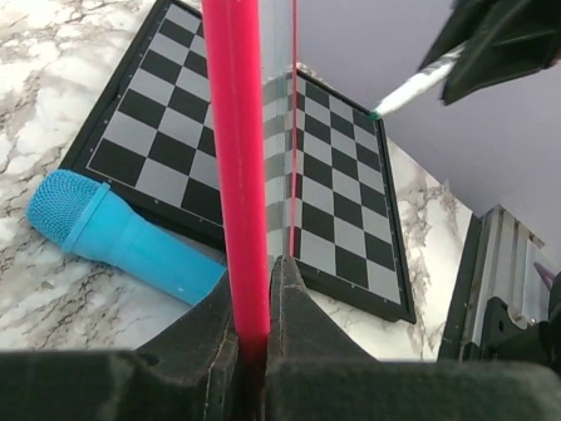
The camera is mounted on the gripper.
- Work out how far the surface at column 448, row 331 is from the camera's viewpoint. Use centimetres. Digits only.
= 49.0
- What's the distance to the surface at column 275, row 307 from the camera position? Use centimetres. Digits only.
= 10.1
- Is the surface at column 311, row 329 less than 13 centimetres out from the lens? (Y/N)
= Y.
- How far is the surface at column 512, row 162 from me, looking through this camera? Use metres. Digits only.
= 0.686
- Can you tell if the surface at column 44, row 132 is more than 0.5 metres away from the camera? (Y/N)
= N.
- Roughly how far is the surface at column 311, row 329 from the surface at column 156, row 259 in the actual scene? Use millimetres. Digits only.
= 242
